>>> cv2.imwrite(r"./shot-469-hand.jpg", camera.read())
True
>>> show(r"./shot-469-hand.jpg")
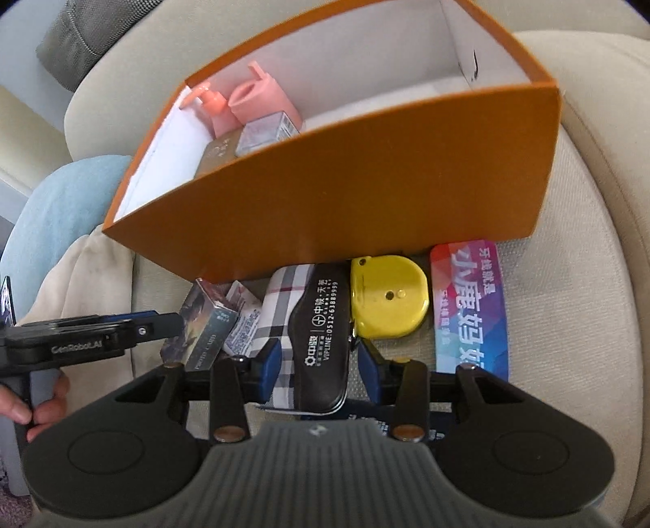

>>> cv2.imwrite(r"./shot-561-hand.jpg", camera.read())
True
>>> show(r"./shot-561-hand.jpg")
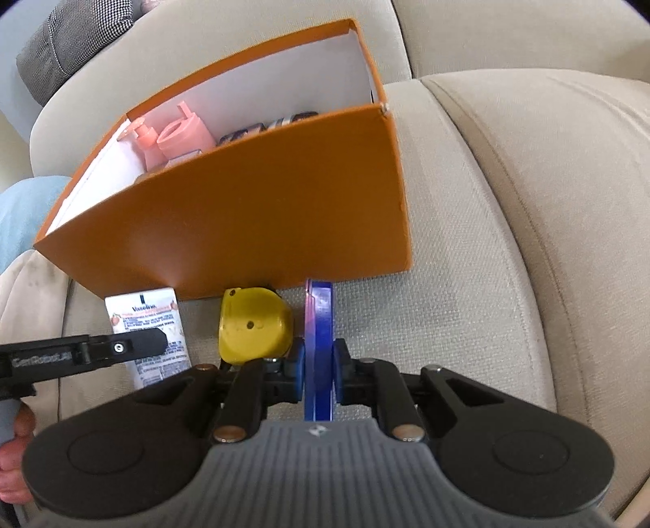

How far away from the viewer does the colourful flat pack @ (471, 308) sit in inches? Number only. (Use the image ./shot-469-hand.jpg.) 6.3
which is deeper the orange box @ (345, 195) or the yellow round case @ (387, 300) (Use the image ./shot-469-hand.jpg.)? yellow round case
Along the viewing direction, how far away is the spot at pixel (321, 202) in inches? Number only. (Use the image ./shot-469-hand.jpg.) 5.9
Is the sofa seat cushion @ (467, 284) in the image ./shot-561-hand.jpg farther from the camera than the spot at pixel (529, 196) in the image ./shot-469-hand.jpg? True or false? true
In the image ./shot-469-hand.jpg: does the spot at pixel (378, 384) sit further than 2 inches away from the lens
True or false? true
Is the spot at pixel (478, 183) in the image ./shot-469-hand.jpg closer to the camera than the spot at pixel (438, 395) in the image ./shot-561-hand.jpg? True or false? false
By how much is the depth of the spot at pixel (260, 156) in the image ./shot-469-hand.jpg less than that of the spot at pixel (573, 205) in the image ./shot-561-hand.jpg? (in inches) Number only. 2.2
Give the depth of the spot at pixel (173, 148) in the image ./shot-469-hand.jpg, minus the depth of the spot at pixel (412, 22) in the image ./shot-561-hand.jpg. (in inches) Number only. -3.2
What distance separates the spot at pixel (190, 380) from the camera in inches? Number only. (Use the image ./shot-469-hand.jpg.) 3.4
